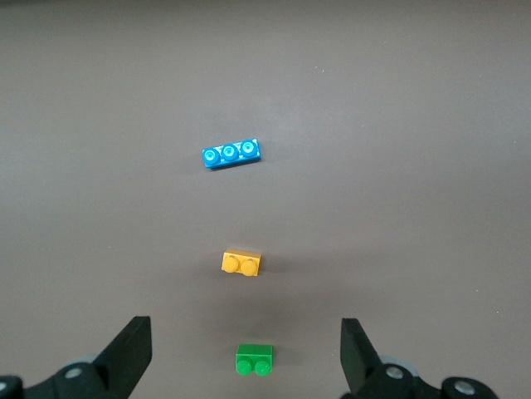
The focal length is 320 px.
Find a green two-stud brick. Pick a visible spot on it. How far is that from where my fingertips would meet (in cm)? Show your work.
Where the fingertips would meet: at (247, 324), depth ≈ 16.4 cm
Green two-stud brick: at (253, 357), depth ≈ 55.5 cm
Forward = object depth − fingertip depth = 55.5 − 16.4 = 39.1 cm
Right of the fingertips ≈ -1.5 cm
Down from the fingertips ≈ 20.6 cm
Distance = √(forward² + right² + down²) = √(39.1² + (-1.5)² + 20.6²) = 44.2 cm
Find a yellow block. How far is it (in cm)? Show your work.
Position in the image: (244, 262)
Opposite edges: (223, 259), (258, 265)
Span in pixels = √((258 − 223)² + (265 − 259)²) = 36 px
Physical span ≈ 6.0 cm
Depth = focal length × physical span ÷ span in pixels = 320 × 6.0 ÷ 36 = 53.3 cm
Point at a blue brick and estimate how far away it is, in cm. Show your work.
Position in the image: (244, 151)
Opposite edges: (203, 159), (259, 148)
Span in pixels = √((259 − 203)² + (159 − 148)²) = 57 px
Physical span ≈ 9.3 cm
Depth = focal length × physical span ÷ span in pixels = 320 × 9.3 ÷ 57 = 52.2 cm
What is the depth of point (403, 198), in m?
0.57
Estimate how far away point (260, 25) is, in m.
0.56
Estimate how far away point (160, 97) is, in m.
0.57
